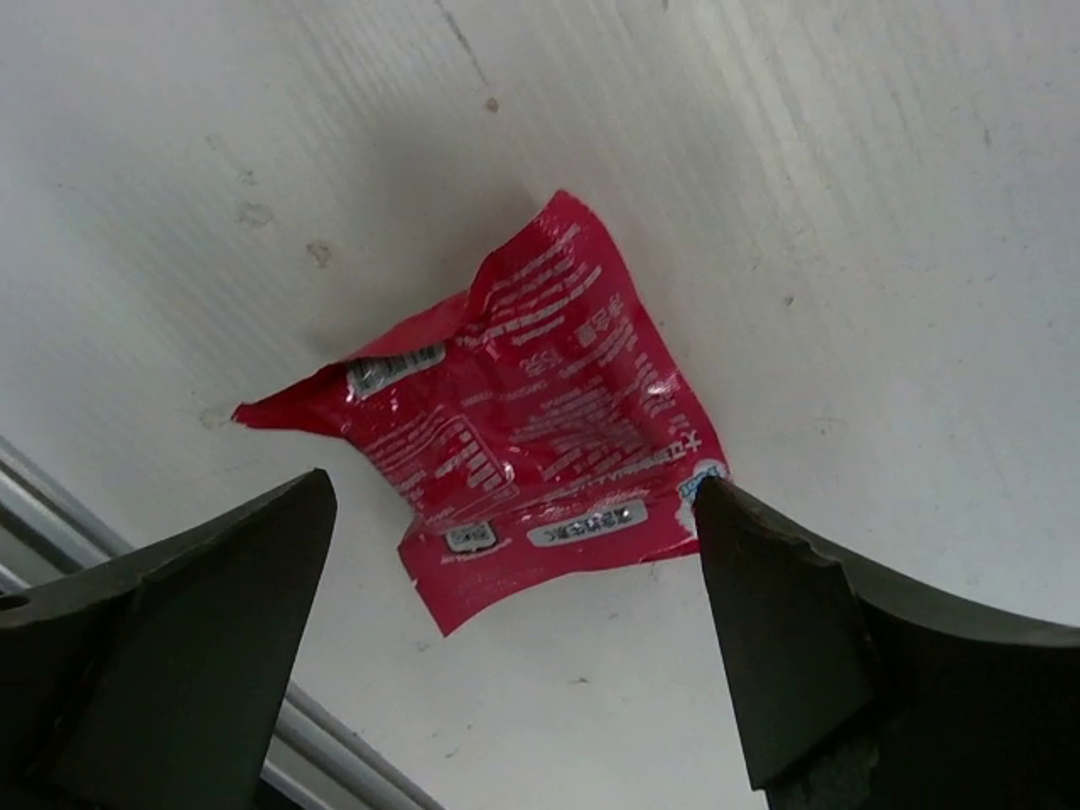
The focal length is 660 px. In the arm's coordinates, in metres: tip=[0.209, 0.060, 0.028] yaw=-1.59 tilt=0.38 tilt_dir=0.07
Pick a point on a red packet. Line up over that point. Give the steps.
Red packet: pixel (508, 414)
Spot straight below the gripper: (515, 465)
Error right in the picture ≈ -0.001 m
Error up in the picture ≈ 0.014 m
Picture right, in the arm's axes = (cos(yaw), sin(yaw)) = (cos(-1.59), sin(-1.59)) = (-0.019, -1.000)
Picture up, in the arm's axes = (-sin(yaw), cos(yaw)) = (1.000, -0.019)
Move = error right · picture right + error up · picture up = -0.001 · (-0.019, -1.000) + 0.014 · (1.000, -0.019) = (0.014, 0.001) m
Goal = tip + move = (0.209, 0.060) + (0.014, 0.001) = (0.223, 0.061) m
Length of the move = √(0.014² + 0.001²) = 0.014 m
Lined up to begin with (within 0.02 m)? 0.014 < 0.02, so yes
